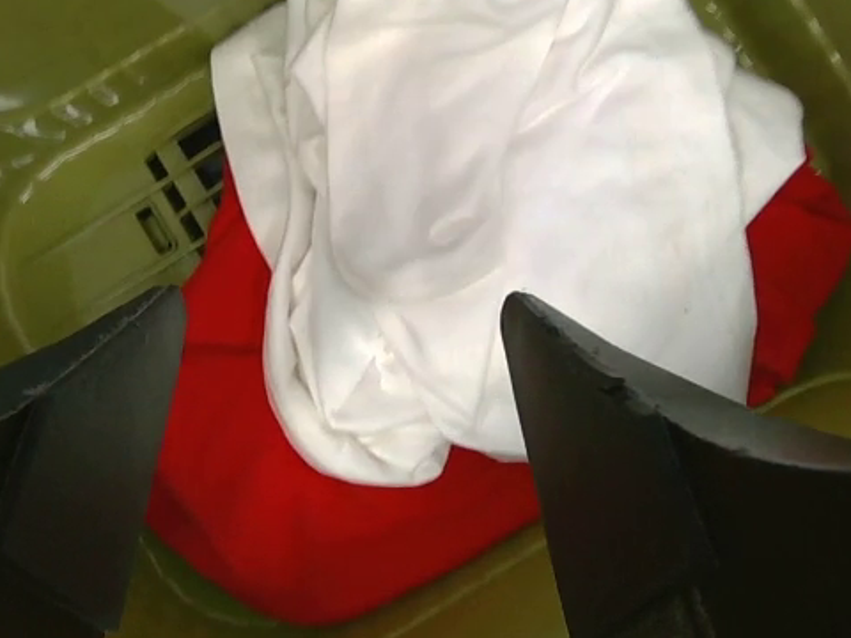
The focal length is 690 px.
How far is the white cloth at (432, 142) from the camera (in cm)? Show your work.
Actual span ≈ 19.4 cm
Edges: (238, 191), (734, 67)
Apparent span = √((734 - 238)² + (191 - 67)²) = 511 px
Distance = focal length × actual span / apparent span = 690 × 19.4 / 511 = 26.2 cm
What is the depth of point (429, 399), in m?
0.260
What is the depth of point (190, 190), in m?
0.313
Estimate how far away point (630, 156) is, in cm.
24.5
